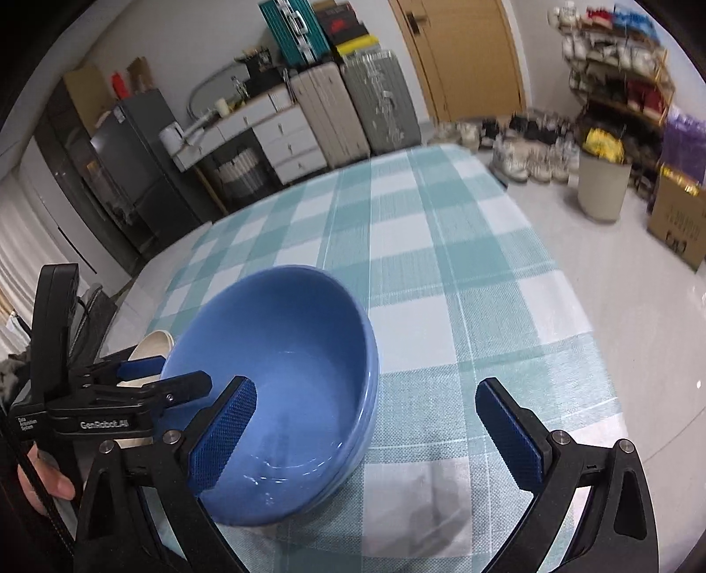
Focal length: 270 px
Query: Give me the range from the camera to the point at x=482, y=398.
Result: about 4.0 inches
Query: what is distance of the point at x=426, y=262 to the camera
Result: about 11.3 inches
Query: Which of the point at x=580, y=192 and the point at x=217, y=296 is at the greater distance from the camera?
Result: the point at x=580, y=192
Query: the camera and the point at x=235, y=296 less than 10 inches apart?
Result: yes
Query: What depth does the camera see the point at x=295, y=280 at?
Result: about 7.3 inches
